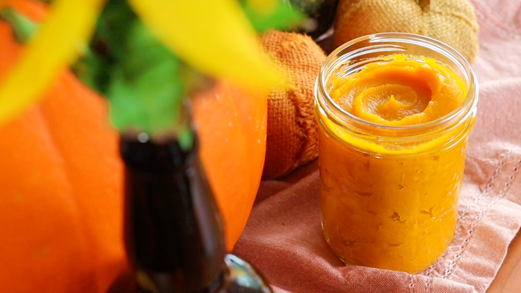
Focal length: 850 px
Q1. What's the z-distance of the jar filled with orange puree at column 392, row 147 from the camera?
A1. About 0.436m

Q2. Give me the range from the camera to the jar rim at column 406, row 40.
A2. About 0.493m

Q3. Determine the distance from the jar filled with orange puree at column 392, row 147 to the blurred foreground pumpkin at column 232, row 149.
A3. About 0.091m

Q4. How far away does the blurred foreground pumpkin at column 232, row 149 sit from the point where this was shot?
A4. About 0.393m

Q5. Tell me the distance between the camera and the point at column 275, row 238.
A5. About 0.493m

